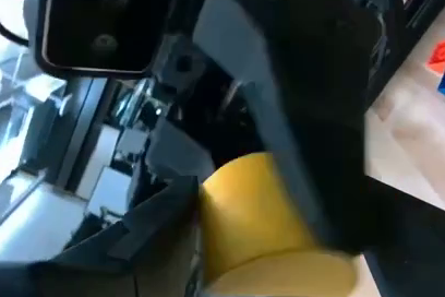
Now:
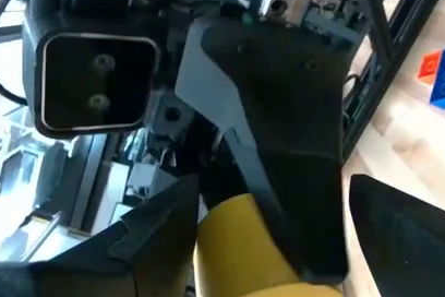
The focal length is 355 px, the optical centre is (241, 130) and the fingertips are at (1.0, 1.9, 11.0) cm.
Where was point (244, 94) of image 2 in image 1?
[272, 46]
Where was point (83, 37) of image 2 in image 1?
out of view
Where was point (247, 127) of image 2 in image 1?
[271, 82]
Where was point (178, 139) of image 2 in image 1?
[186, 92]
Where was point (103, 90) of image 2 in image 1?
[111, 30]
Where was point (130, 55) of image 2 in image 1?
out of view
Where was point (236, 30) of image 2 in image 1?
out of view
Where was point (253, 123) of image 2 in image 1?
[279, 79]
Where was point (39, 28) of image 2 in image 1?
out of view
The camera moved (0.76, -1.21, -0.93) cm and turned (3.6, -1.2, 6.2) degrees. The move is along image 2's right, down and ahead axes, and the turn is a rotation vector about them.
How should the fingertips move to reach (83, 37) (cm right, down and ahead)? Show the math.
Match in image 1: out of view, so can't triangulate
Depth by eye ≈ 13.3 cm
Right of the camera = (x - centre x) * depth / focal length = (83 - 241) * 13.3 / 355 = -5.9 cm
Down from the camera = (y - centre y) * depth / focal length = (37 - 130) * 13.3 / 355 = -3.5 cm
From the fingertips = (right, down, depth) - fingertips = (-5.9, -3.5, 13.3) - (1.0, 1.9, 11.0) = (-6.9, -5.4, 2.3) cm
Would the fingertips close on that exact spot? no
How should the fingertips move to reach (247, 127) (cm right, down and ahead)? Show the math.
Match in image 1: (271, 82)
Lens distortion: small
Without the rotation = (271, 82) rotated by (-3.6, 1.2, -6.2) degrees = (274, 101)
Parallax in x = 274 - 247 = 27 px
Pixels from centre = 274 - 241 = 33 px
Depth = (focal length * move right - pixels from centre * move ahead) / parallax = (355 * 0.76 - 33 * (-0.93)) / 27 = (269.8 - (-30.69)) / 27 = 300.49 / 27 = 11.1 cm
Right of the camera = (x - centre x) * depth / focal length = (247 - 241) * 11.1 / 355 = 0.2 cm
Down from the camera = (y - centre y) * depth / focal length = (127 - 130) * 11.1 / 355 = -0.1 cm
From the fingertips = (right, down, depth) - fingertips = (0.2, -0.1, 11.1) - (1.0, 1.9, 11.0) = (-0.8, -2.0, 0.1) cm
Would the fingertips close on that exact spot? no
